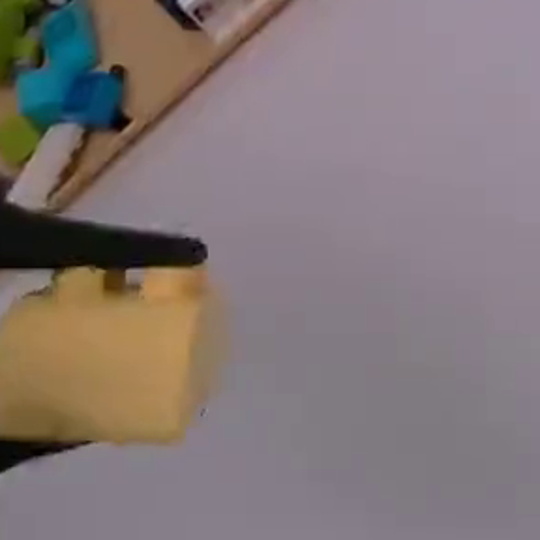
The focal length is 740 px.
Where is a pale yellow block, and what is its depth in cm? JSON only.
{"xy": [94, 359], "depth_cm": 10.8}
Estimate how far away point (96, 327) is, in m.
0.110
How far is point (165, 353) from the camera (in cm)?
10.7
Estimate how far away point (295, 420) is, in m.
0.347
